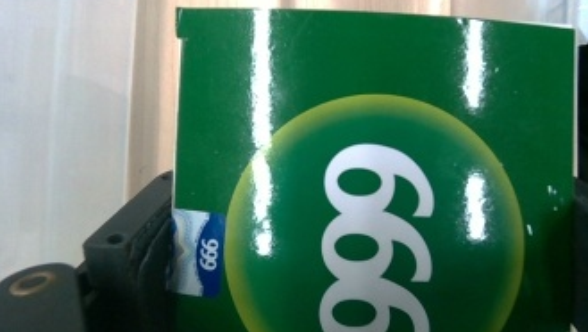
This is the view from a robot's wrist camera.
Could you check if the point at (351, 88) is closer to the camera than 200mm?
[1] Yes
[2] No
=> [1]
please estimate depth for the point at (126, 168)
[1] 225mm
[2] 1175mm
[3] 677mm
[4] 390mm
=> [1]
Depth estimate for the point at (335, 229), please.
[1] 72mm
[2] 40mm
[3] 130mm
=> [1]
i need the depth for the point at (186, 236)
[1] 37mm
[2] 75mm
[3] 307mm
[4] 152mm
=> [2]
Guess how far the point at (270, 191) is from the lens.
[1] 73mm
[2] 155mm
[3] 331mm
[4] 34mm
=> [1]
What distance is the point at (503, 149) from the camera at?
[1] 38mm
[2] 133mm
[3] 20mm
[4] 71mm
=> [4]
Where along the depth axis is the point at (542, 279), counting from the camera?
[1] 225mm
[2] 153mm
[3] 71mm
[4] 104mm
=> [3]
